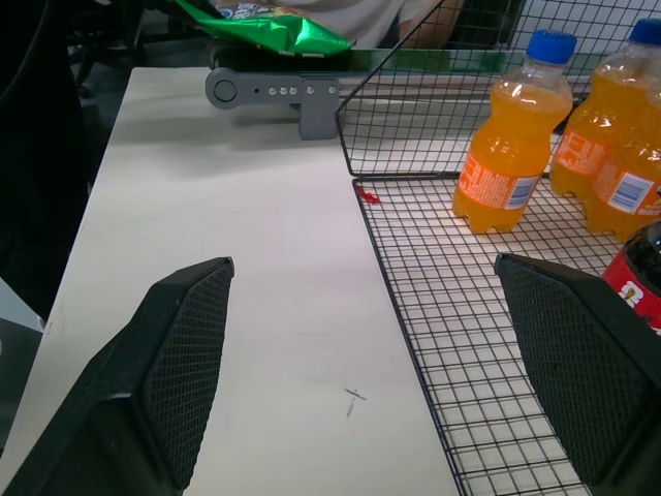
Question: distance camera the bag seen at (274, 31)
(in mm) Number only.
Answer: 401

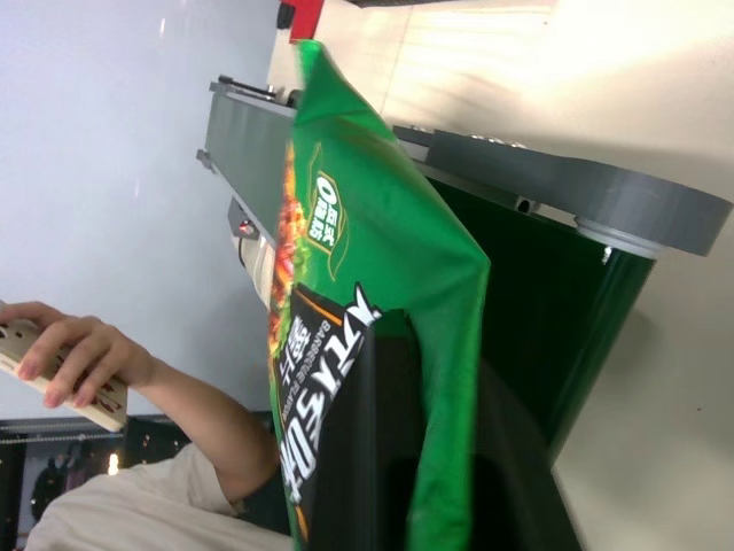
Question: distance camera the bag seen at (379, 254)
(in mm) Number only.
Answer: 106

